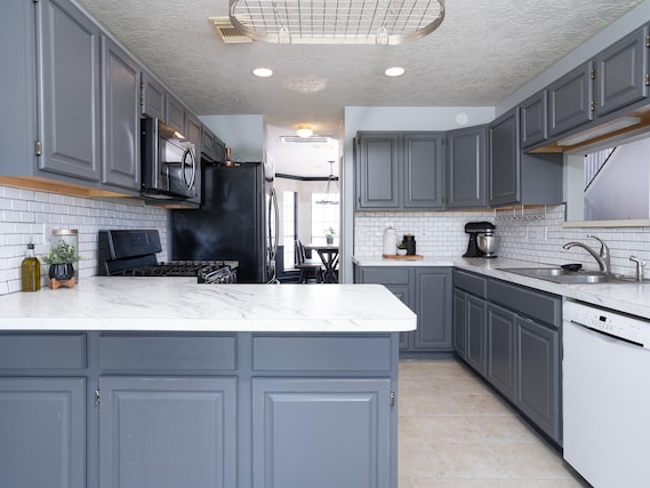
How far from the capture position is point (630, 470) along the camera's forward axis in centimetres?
158

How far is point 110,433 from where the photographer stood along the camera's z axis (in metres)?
1.41

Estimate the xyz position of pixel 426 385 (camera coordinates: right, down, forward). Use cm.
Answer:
(77, 107, 314)

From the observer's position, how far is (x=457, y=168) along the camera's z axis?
3.86 meters

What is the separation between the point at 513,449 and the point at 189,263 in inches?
96.5

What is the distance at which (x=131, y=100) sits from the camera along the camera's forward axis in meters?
2.23

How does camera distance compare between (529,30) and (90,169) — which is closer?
(90,169)

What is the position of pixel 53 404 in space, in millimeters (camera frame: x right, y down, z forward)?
(-925, 544, 1404)

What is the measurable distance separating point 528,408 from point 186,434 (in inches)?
75.8

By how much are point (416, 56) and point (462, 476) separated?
2.62m

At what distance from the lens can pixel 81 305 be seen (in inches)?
60.1

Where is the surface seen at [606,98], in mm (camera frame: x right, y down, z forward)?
(1446, -747, 2143)

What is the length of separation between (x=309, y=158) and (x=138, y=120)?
5.68 m

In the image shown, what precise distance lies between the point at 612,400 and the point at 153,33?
3.08 meters

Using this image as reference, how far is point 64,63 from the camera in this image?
1634 millimetres

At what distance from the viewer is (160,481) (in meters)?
1.40

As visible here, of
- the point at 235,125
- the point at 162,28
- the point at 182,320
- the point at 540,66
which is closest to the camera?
the point at 182,320

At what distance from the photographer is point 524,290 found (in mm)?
2391

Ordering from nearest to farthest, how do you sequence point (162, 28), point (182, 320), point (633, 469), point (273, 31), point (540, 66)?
1. point (182, 320)
2. point (633, 469)
3. point (273, 31)
4. point (162, 28)
5. point (540, 66)

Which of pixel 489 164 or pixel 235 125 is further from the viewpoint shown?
pixel 235 125

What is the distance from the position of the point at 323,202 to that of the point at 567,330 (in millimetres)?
7953

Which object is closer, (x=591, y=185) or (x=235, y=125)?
(x=591, y=185)

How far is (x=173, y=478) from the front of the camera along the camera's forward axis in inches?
55.0
